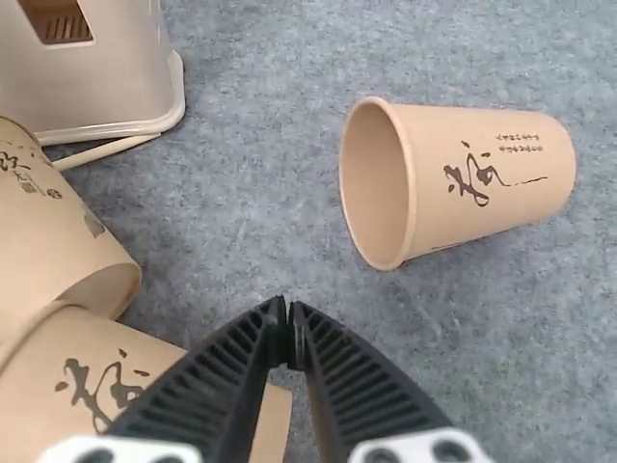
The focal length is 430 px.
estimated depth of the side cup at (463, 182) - 15.9 centimeters
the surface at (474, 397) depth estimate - 18.6 centimeters
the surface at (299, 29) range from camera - 27.5 centimeters
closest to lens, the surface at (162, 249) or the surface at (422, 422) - the surface at (422, 422)
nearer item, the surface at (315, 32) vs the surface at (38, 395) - the surface at (38, 395)
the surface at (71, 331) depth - 13.0 centimeters
